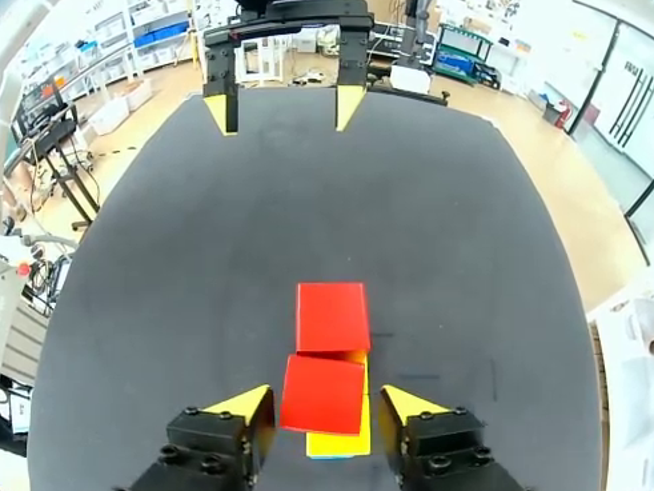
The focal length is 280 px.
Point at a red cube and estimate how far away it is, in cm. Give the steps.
Location: (323, 390)
Opposite edges: (282, 391), (361, 400)
Span in pixels = √((361 - 282)² + (400 - 391)²) = 80 px
Real span ≈ 3.0 cm
Distance from the camera = focal length · real span / span in pixels = 280 · 3.0 / 80 = 10.5 cm
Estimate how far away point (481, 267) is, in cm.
28.0
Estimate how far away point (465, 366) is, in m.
0.227
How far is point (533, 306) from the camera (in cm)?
26.2
